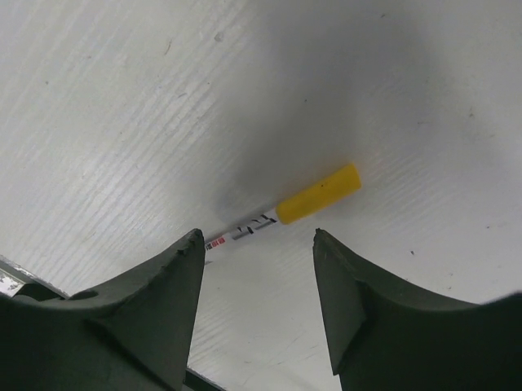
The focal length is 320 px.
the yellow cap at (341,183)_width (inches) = 0.4
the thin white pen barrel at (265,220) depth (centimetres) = 16.0
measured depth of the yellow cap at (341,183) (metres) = 0.144
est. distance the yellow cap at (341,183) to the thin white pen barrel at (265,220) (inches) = 1.6
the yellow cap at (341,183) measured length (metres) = 0.043
